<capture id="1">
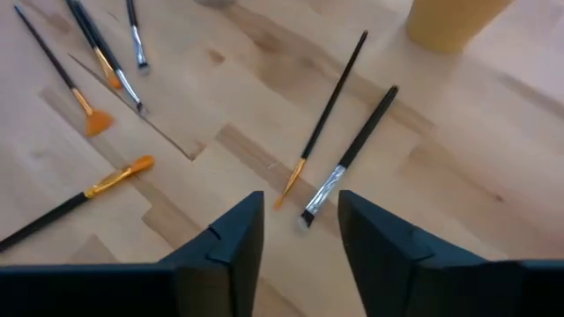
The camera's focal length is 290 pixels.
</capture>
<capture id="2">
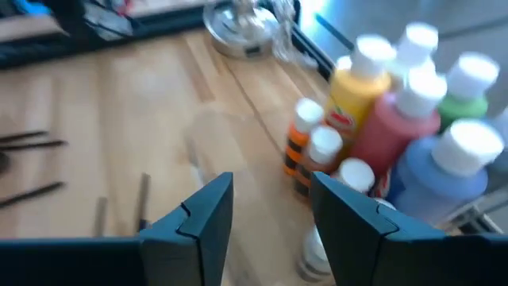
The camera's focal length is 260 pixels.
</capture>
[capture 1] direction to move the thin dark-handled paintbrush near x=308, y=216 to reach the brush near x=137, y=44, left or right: left
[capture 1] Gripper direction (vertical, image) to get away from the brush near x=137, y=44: down.
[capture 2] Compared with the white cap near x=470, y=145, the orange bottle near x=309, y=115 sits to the left in the photo.
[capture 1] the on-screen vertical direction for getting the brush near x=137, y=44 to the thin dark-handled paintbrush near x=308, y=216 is down
